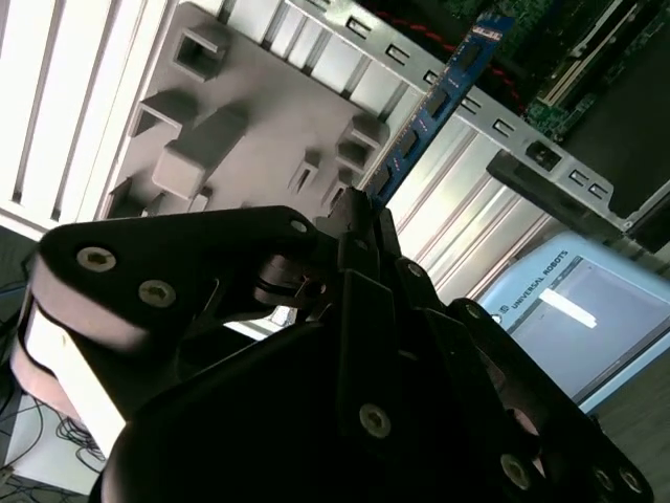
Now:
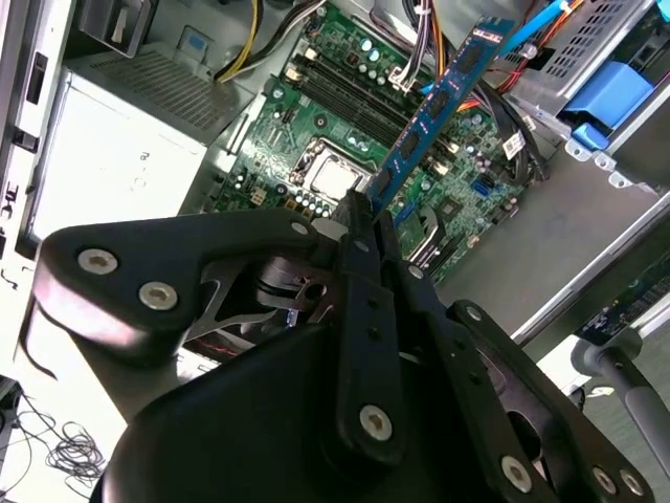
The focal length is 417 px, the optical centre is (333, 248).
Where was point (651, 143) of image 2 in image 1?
out of view
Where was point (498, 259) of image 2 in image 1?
out of view
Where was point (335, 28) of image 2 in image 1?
out of view
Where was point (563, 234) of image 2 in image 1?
out of view
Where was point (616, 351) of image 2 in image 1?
out of view
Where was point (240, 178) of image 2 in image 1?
out of view
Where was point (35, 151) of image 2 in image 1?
out of view
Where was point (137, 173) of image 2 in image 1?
out of view
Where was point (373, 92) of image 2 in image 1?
out of view
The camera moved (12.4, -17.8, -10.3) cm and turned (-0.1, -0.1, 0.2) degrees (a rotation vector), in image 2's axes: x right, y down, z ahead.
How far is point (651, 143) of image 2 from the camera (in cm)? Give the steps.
In image 1: out of view, so can't triangulate
Depth by eye ≈ 23.0 cm
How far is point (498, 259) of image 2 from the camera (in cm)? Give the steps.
In image 1: out of view, so can't triangulate
Depth by eye ≈ 37.7 cm
